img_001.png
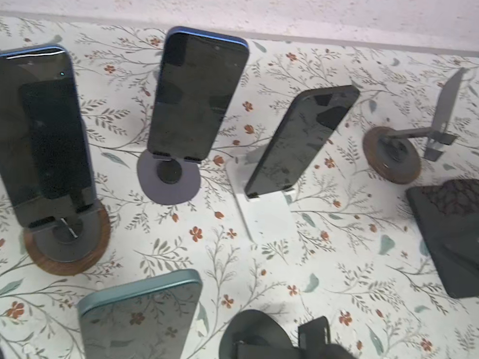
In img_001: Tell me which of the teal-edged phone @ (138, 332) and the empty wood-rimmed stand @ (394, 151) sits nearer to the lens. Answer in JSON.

{"estimate": "teal-edged phone"}

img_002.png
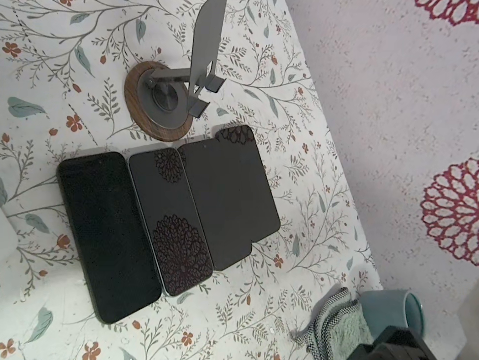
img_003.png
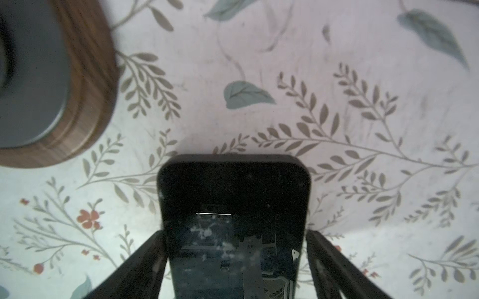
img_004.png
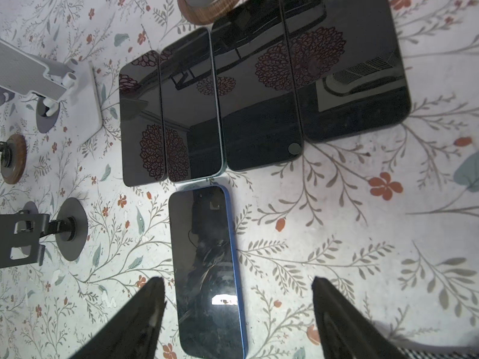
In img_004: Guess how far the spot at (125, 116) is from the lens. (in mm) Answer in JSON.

{"estimate_mm": 253}

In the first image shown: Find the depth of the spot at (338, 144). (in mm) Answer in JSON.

{"estimate_mm": 546}

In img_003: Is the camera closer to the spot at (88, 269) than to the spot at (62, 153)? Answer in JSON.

{"estimate": false}

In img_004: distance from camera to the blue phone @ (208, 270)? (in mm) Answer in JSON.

{"estimate_mm": 191}

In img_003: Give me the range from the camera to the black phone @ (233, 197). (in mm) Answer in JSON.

{"estimate_mm": 79}

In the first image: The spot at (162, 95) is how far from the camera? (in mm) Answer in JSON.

{"estimate_mm": 296}

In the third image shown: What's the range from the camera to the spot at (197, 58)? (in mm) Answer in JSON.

{"estimate_mm": 71}

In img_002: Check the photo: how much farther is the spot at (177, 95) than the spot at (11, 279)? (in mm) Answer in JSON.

{"estimate_mm": 161}

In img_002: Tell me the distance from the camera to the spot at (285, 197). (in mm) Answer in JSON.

{"estimate_mm": 524}

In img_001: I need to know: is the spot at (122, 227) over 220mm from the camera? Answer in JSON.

{"estimate": true}

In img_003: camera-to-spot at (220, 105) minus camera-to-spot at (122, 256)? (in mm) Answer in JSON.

{"estimate_mm": -22}

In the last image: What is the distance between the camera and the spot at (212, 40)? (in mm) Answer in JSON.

{"estimate_mm": 201}

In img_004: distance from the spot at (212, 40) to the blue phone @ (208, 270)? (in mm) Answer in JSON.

{"estimate_mm": 212}

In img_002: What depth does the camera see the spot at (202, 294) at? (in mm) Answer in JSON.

{"estimate_mm": 366}

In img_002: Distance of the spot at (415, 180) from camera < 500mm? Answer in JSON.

{"estimate": false}

